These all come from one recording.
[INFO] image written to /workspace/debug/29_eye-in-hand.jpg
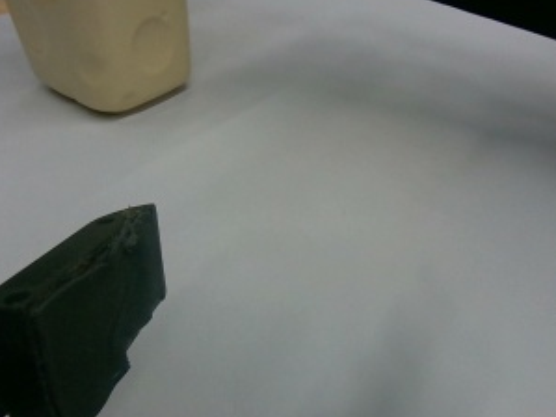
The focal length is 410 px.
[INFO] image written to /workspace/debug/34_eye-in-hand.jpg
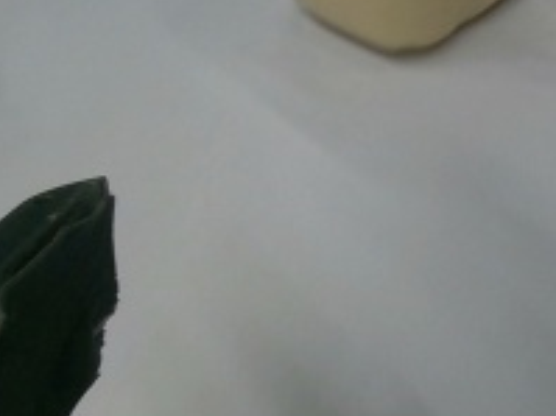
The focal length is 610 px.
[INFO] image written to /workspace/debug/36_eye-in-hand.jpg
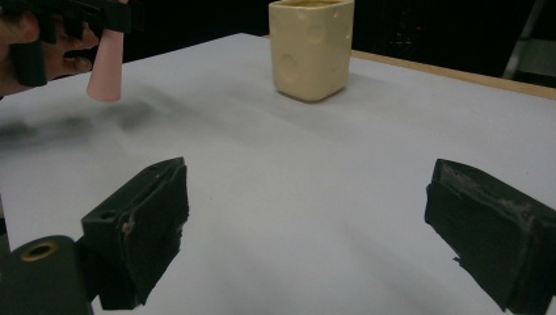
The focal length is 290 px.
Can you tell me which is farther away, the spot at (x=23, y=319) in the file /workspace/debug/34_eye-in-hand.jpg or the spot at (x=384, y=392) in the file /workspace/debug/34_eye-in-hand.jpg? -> spot at (x=384, y=392) in the file /workspace/debug/34_eye-in-hand.jpg
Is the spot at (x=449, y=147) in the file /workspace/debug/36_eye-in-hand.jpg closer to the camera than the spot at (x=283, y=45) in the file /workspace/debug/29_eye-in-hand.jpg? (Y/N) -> Y
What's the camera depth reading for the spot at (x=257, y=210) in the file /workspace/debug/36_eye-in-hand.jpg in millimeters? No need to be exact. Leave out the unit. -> 218
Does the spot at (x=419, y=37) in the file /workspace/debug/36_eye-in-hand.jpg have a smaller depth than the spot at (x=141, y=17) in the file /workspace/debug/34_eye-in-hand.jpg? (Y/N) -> N
